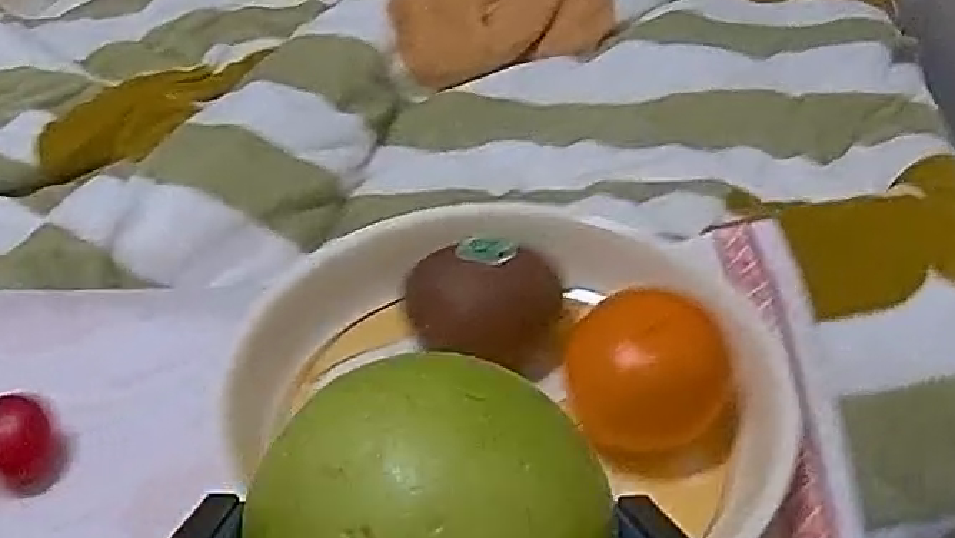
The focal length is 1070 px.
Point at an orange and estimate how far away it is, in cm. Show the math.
Position in the image: (648, 361)
Edge pixels: (636, 290), (659, 454)
Span in pixels = sqrt((659 - 636)^2 + (454 - 290)^2) = 166 px
Real span ≈ 5.6 cm
Distance from the camera = focal length * real span / span in pixels = 1070 * 5.6 / 166 = 36.1 cm
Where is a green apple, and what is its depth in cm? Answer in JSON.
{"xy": [425, 535], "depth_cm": 11.5}
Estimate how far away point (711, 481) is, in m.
0.35
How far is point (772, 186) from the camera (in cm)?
77.6
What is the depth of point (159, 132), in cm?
82.7
